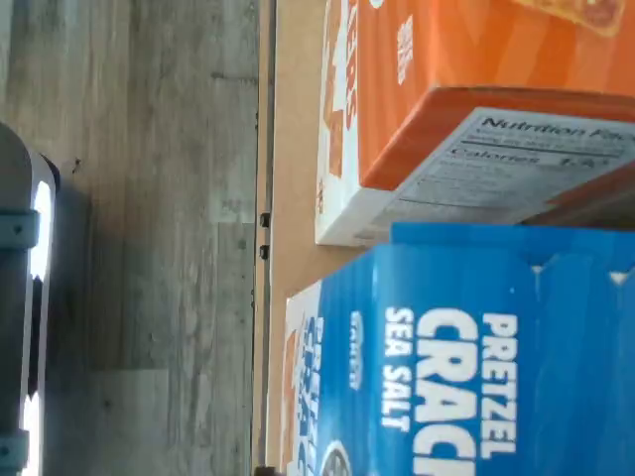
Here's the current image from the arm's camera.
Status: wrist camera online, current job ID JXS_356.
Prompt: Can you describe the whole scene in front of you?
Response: A blue box and an orange box with a white nutrition label sit on a tan board on the right. To the left, past the board's edge, is a greyish wood-look floor. A dark object with bright white strips is at the far left edge.

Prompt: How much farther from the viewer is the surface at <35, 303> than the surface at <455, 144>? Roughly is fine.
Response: 56 centimetres

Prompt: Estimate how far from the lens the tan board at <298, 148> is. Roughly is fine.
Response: 33 centimetres

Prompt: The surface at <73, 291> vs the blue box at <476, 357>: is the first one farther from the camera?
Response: Yes

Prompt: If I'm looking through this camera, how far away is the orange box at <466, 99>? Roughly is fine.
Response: 12 centimetres

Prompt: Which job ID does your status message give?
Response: JXS_356

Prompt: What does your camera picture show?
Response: It shows a blue pretzel cracker box and an orange food box on a tan surface, with a wood-look floor to the left.

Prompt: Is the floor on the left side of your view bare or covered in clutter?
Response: Mostly bare

